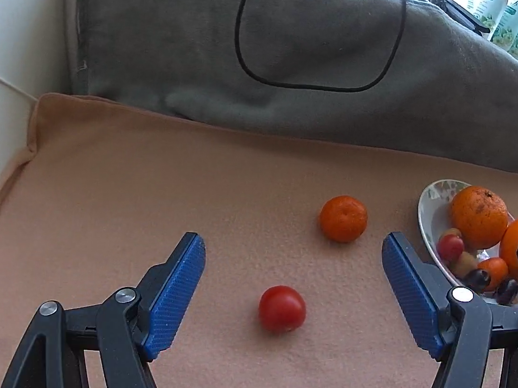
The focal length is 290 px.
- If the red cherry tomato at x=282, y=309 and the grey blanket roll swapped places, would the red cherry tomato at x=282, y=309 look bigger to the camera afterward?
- no
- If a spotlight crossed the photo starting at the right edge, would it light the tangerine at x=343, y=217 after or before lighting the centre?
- before
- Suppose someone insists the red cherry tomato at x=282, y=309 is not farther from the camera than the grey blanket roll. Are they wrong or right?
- right
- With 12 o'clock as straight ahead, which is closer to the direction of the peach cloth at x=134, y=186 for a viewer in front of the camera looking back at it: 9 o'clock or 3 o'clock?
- 3 o'clock
